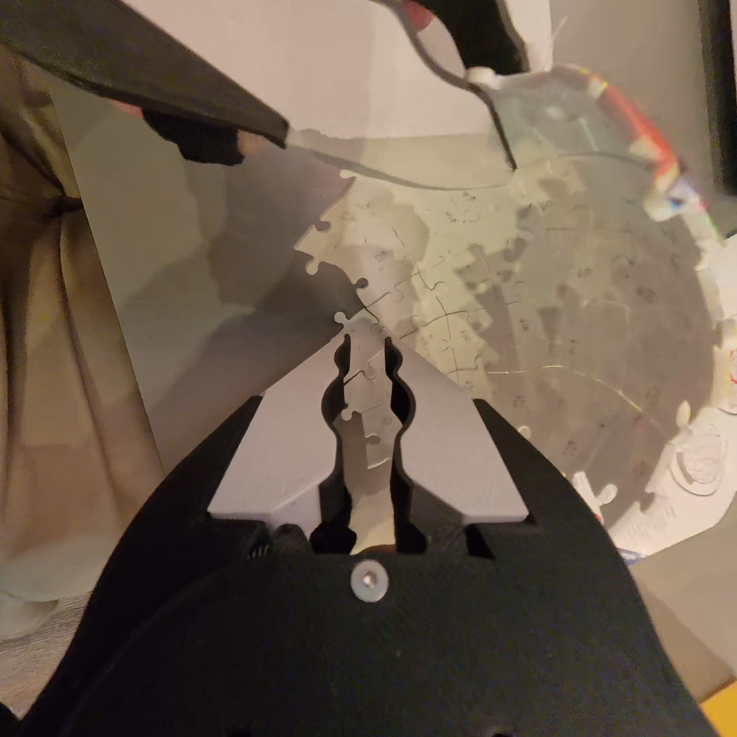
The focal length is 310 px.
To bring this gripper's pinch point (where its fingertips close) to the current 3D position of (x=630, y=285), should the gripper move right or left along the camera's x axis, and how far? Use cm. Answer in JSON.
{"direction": "right", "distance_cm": 6.4}

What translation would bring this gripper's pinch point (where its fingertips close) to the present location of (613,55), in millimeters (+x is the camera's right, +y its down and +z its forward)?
(130, -151, 11)

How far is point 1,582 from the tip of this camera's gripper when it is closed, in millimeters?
221

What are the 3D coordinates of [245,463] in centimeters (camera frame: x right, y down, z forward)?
(-2.9, 2.2, 7.3)

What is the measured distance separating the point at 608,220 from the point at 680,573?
252 millimetres

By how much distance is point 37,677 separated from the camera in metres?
0.695

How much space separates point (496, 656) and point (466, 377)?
0.110 m

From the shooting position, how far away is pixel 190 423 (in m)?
0.150

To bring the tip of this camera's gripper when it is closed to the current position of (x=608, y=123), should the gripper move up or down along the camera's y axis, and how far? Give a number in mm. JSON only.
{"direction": "up", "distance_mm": 27}

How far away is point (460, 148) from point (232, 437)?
0.087 metres

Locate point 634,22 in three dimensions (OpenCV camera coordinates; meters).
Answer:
(0.141, -0.183, 0.164)

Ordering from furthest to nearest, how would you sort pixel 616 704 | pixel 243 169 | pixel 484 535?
pixel 243 169
pixel 484 535
pixel 616 704

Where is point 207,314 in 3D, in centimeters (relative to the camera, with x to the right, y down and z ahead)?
(-7.7, -2.6, 14.7)

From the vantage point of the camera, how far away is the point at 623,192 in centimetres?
6.2

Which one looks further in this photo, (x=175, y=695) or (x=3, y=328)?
(x=3, y=328)

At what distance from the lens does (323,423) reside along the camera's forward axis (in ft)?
0.279

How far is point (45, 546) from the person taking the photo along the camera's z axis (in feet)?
0.511

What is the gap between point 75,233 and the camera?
0.177m

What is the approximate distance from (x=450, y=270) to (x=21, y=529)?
0.236 m

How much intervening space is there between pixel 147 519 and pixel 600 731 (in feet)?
0.251

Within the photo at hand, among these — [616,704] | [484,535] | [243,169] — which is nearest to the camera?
[616,704]

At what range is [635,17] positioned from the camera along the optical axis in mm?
164

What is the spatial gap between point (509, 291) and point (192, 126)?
0.362ft

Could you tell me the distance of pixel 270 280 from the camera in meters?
0.150

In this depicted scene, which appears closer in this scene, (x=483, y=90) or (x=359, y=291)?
(x=483, y=90)

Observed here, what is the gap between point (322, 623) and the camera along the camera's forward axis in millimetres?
45
